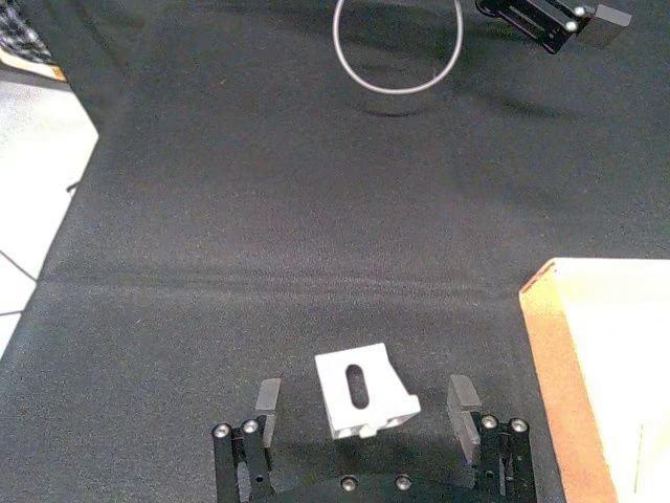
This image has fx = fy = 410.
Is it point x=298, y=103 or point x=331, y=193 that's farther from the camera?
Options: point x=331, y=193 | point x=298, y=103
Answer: point x=298, y=103
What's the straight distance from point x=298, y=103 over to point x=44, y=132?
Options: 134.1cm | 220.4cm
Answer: 134.1cm
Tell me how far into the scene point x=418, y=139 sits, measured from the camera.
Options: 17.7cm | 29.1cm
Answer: 29.1cm
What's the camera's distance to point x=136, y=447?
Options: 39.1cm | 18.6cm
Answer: 18.6cm
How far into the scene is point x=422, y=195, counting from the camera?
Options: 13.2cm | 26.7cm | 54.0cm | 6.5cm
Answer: 26.7cm
